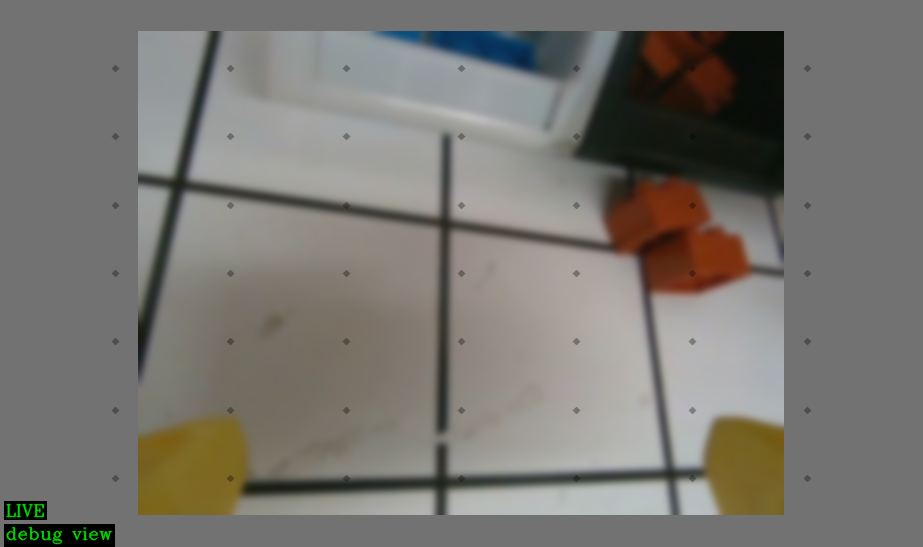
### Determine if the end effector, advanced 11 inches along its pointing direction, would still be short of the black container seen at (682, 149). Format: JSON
{"answer": false}

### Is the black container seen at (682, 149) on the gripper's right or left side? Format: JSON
{"answer": "right"}

